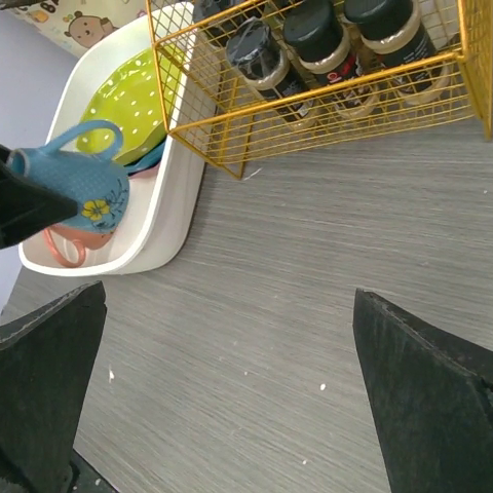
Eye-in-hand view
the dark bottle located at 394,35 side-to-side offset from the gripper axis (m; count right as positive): 0.111
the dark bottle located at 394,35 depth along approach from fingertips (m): 0.221
